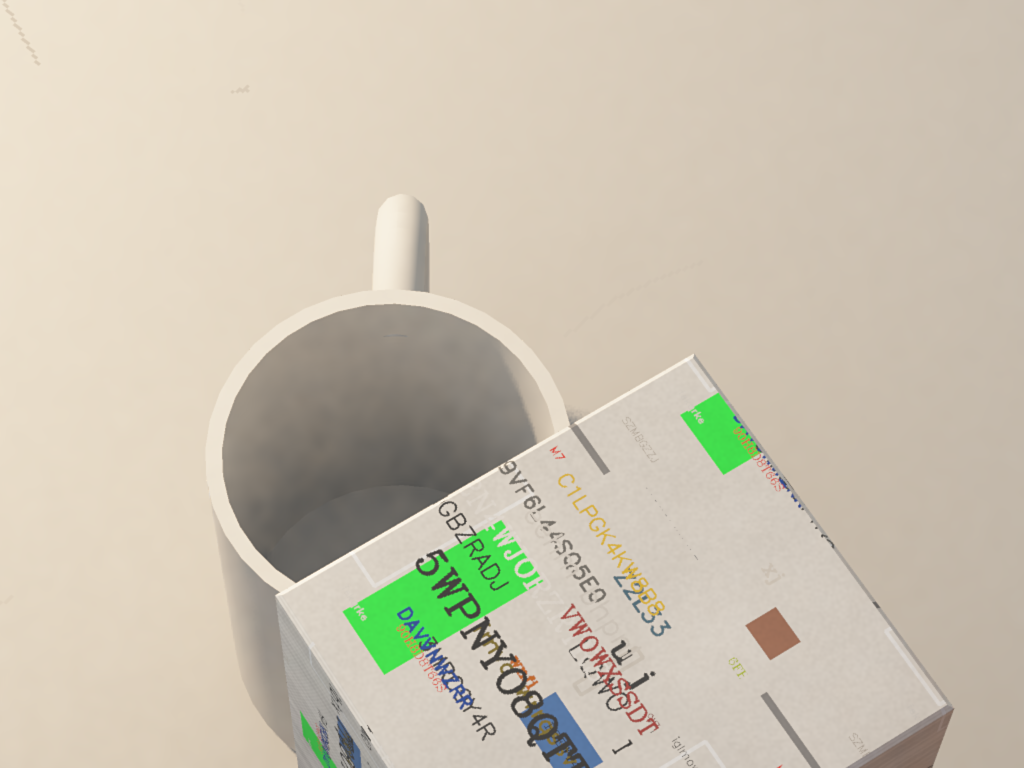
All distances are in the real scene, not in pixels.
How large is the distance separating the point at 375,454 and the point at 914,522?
11.3cm

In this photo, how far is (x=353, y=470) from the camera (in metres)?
0.699

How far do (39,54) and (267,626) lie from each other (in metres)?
0.182

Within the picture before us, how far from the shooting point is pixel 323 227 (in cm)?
74.0

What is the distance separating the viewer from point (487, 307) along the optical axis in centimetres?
73.2

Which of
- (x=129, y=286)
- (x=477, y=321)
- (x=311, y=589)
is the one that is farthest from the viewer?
(x=129, y=286)

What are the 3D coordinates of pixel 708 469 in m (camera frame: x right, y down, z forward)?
(0.029, 0.012, 0.498)

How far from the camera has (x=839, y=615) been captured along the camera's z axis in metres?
0.488

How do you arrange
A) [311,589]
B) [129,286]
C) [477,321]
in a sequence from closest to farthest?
[311,589] → [477,321] → [129,286]

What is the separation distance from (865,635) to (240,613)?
18.9 centimetres

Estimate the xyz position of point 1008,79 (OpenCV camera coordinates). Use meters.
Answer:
(0.110, -0.067, 0.758)

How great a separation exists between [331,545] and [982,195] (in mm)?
163

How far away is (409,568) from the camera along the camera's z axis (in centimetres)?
49.1

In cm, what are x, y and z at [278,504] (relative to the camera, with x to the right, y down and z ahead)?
(-4.7, 2.4, 68.9)

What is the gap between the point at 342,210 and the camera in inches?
29.21

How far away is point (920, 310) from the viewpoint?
0.733m

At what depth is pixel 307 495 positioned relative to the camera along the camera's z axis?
2.292ft

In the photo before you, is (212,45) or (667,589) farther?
(212,45)

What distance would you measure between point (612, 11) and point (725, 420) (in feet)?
0.911

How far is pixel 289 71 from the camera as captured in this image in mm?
757

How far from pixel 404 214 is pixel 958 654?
0.148m

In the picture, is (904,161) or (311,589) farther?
(904,161)
